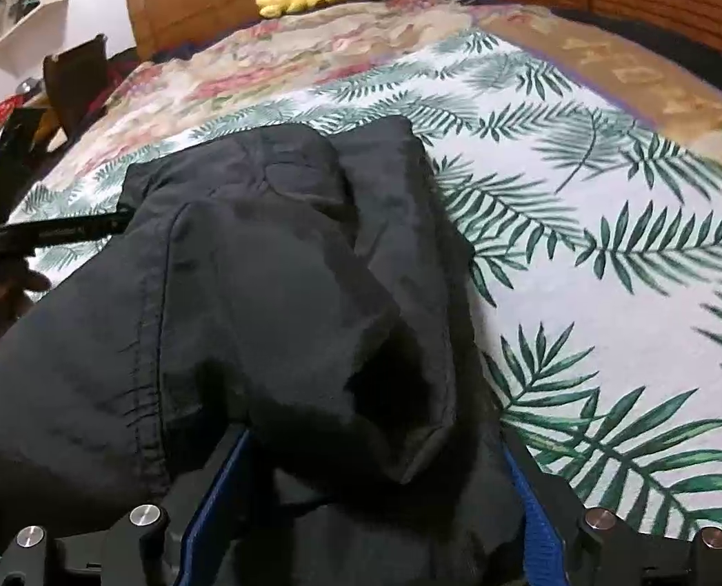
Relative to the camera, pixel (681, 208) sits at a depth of 179mm.
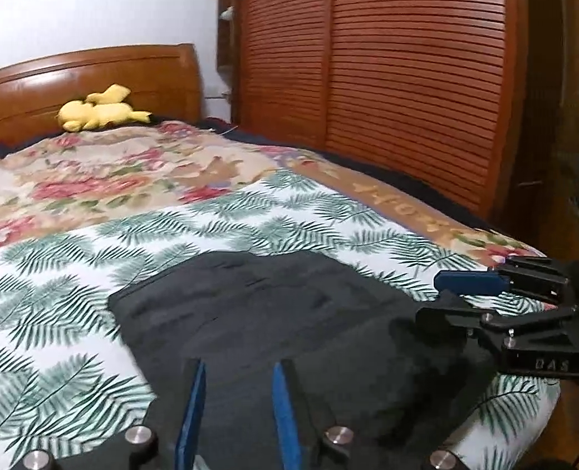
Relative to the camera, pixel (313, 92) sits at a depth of 1235mm.
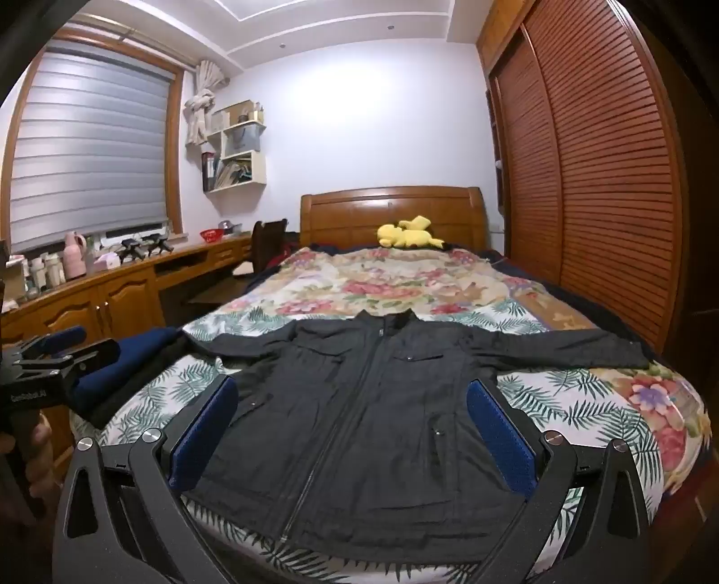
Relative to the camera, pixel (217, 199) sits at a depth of 2222mm.
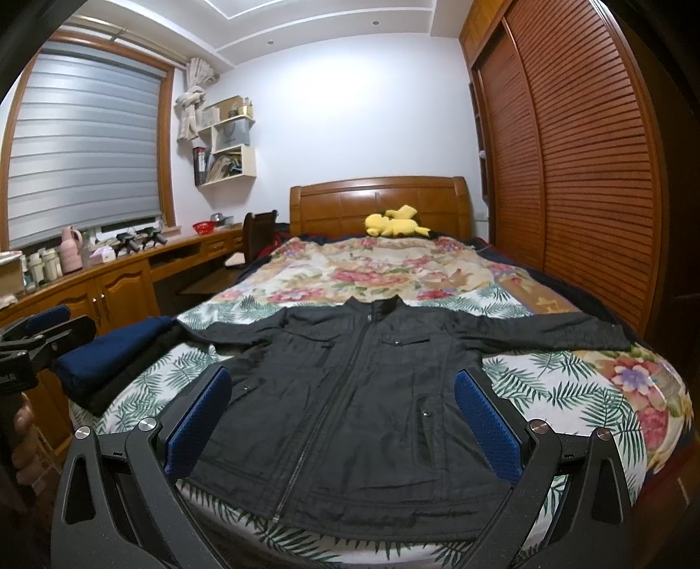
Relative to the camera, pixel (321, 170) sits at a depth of 2068mm.
